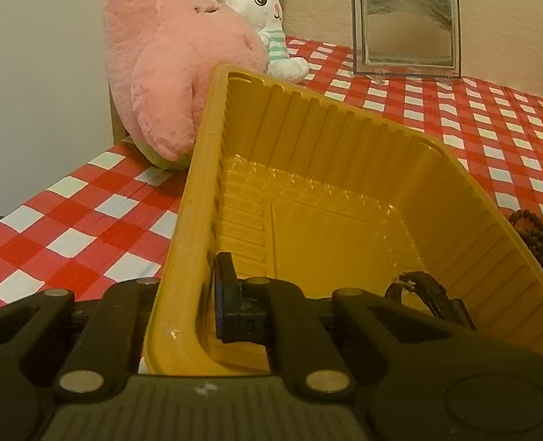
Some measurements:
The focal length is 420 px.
Which of the point at (154, 235) and the point at (358, 43) is at the greater distance from the camera?
=> The point at (358, 43) lies farther out.
Which sits in front relative to the camera, the point at (395, 16) or the point at (406, 231)?
=> I'd say the point at (406, 231).
the depth at the point at (179, 114)?
=> It's about 27.2 cm away.
